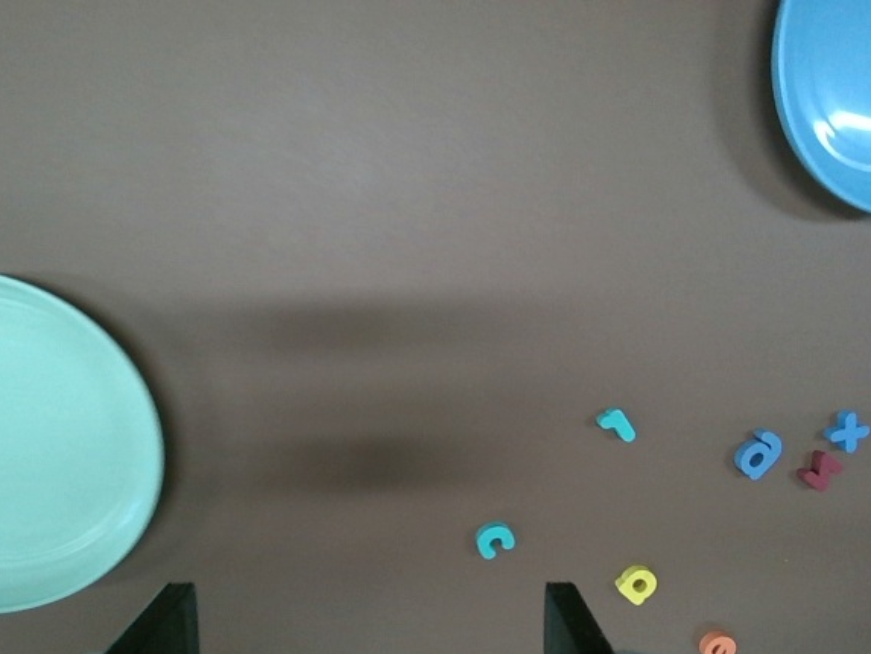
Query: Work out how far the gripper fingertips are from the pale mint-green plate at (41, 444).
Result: 269 mm
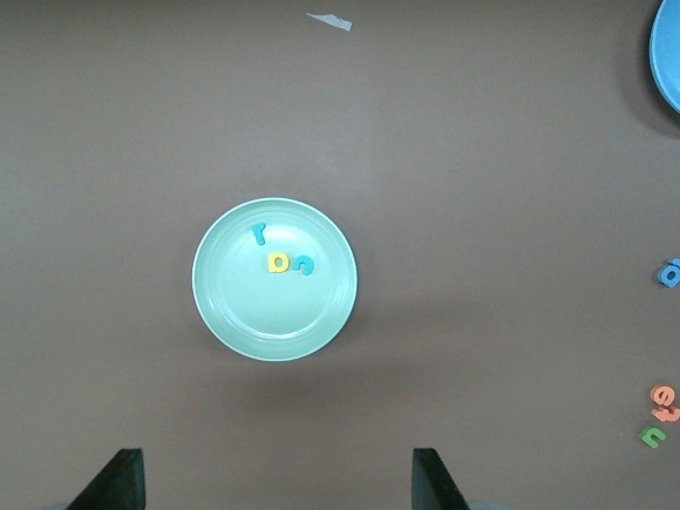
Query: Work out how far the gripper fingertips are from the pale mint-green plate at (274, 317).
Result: 407 mm
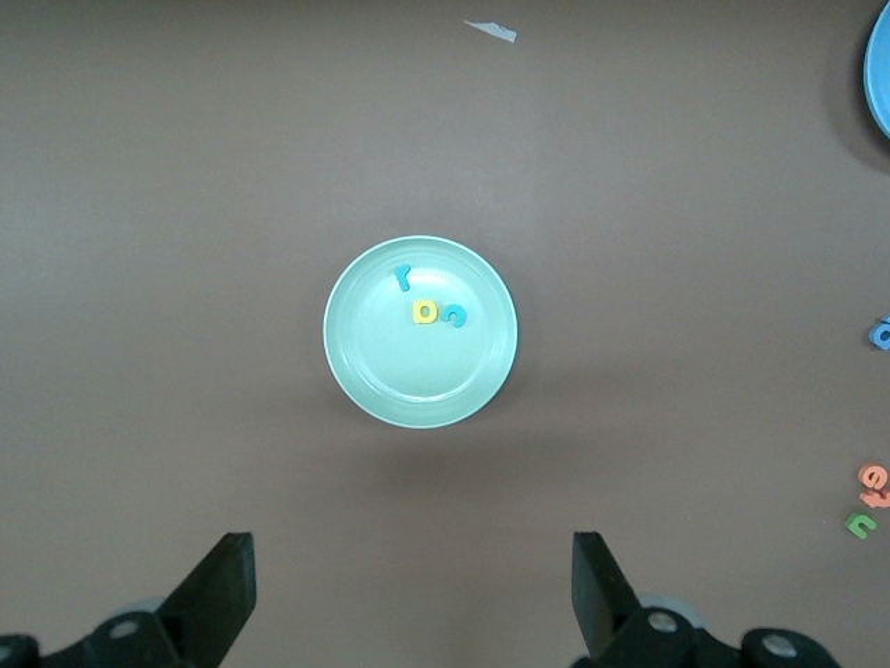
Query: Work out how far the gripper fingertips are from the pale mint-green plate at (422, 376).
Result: 410 mm
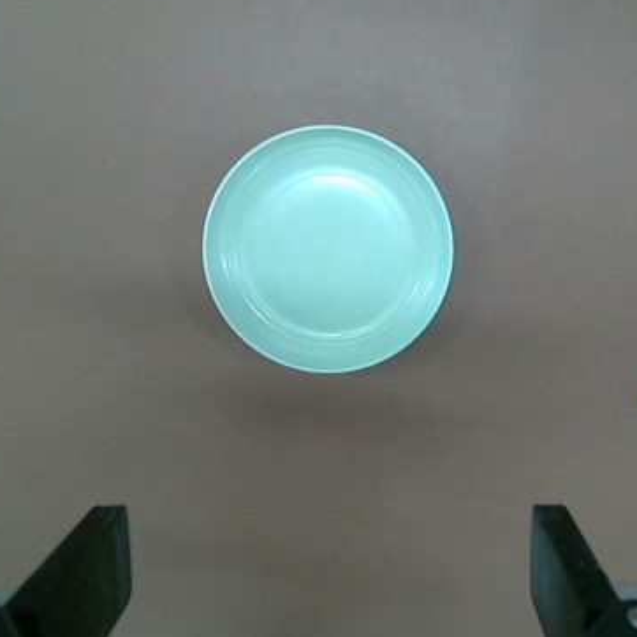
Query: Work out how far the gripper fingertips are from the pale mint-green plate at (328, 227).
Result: 404 mm
